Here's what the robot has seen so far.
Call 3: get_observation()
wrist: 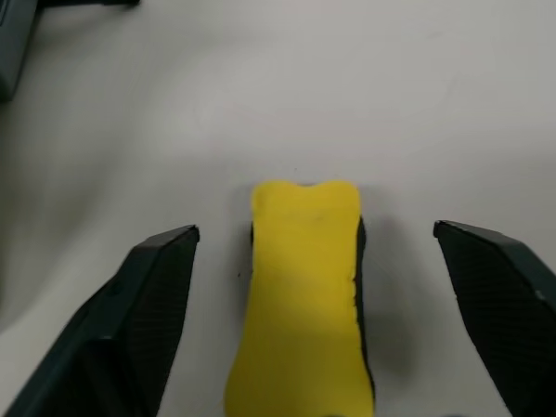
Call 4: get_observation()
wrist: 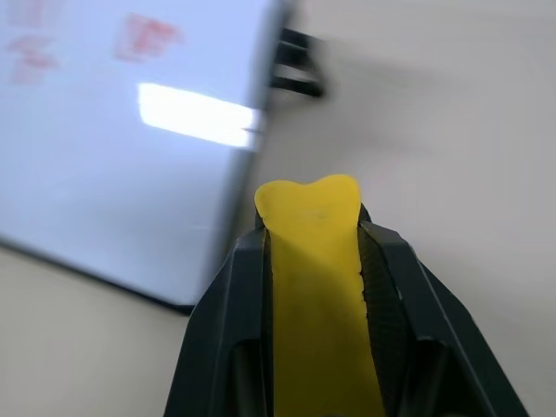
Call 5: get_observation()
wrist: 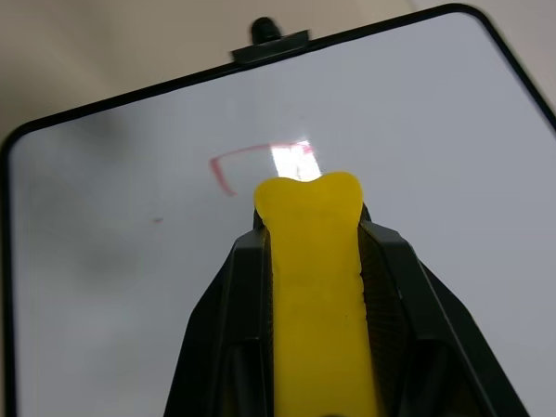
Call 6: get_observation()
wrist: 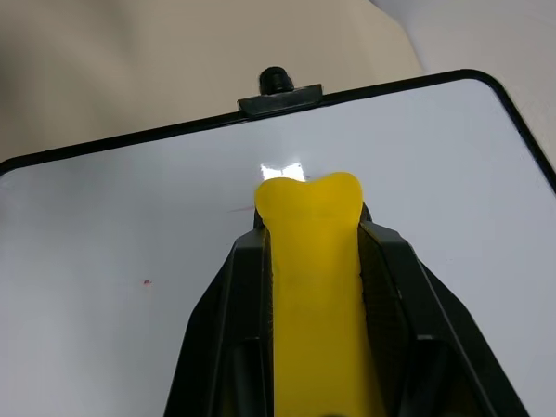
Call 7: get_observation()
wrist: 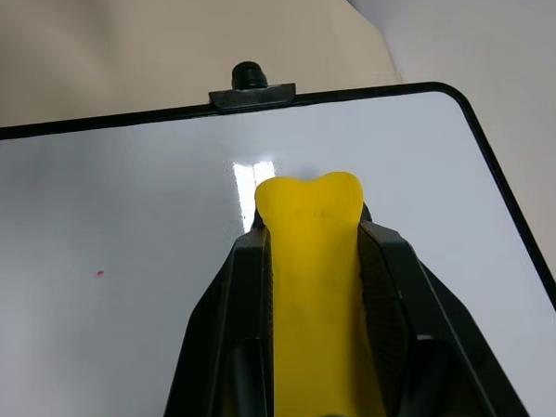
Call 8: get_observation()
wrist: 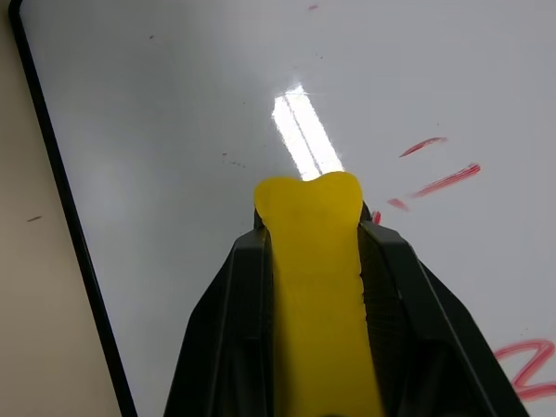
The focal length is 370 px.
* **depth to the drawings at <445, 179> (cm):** 12.4
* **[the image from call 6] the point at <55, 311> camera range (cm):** 10.7
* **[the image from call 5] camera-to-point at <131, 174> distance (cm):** 13.0
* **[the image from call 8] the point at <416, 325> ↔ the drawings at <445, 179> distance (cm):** 7.7
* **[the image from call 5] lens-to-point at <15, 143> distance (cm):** 13.4
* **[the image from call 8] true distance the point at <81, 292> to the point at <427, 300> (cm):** 11.5
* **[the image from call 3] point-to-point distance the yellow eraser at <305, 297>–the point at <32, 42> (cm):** 18.3
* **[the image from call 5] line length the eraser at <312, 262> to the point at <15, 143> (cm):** 12.1
